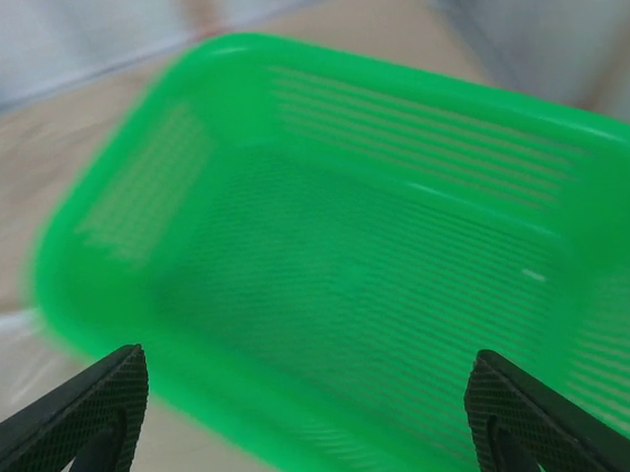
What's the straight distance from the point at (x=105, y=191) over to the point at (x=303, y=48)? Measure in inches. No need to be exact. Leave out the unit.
7
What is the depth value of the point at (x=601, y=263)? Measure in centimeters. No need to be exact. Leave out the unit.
32
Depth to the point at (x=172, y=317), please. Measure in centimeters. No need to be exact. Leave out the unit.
35
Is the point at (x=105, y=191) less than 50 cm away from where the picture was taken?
Yes
